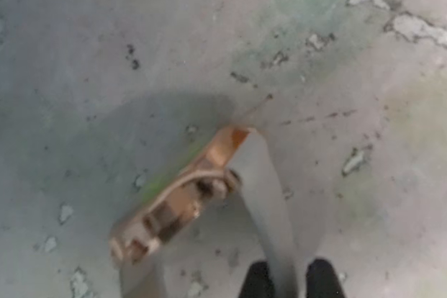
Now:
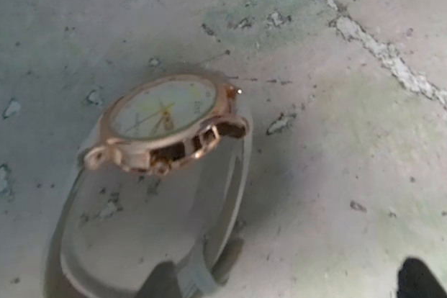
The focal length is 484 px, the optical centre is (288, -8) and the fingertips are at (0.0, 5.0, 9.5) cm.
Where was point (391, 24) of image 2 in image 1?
out of view
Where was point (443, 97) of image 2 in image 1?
out of view
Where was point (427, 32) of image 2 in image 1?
out of view
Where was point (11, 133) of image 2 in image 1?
[74, 237]
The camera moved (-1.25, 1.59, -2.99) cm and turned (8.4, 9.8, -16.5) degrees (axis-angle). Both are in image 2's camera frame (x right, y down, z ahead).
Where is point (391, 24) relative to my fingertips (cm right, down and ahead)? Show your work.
Same point in image 1: out of view, so can't triangulate
Depth ≈ 12.7 cm
Right of the camera = (x − centre x) × depth / focal length = (391 − 288) × 12.7 / 484 = 2.7 cm
Down from the camera = (y − centre y) × depth / focal length = (24 − (-8)) × 12.7 / 484 = 0.8 cm
From the fingertips = (right, down, depth) − fingertips = (2.7, 0.8, 12.7) − (0.0, 5.0, 9.5) = (2.7, -4.2, 3.2) cm
Between the fingers? no
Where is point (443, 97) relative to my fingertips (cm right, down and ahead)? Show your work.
Same point in image 1: out of view, so can't triangulate
Depth ≈ 12.8 cm
Right of the camera ≈ 4.1 cm
Down from the camera ≈ 2.6 cm
From the fingertips = (right, down, depth) − fingertips = (4.1, 2.6, 12.8) − (0.0, 5.0, 9.5) = (4.1, -2.4, 3.3) cm
Between the fingers? no
